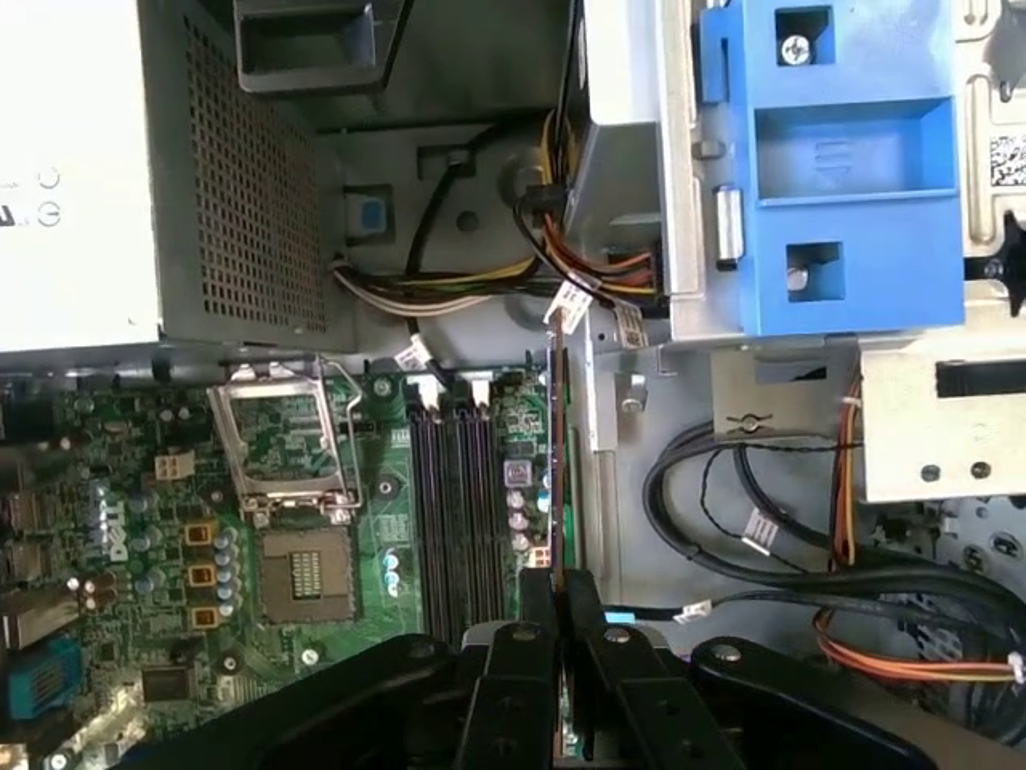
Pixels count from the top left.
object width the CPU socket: 0.040 metres.
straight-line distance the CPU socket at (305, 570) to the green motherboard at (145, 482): 0.079 metres.
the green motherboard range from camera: 0.271 metres.
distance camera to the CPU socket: 0.277 metres.
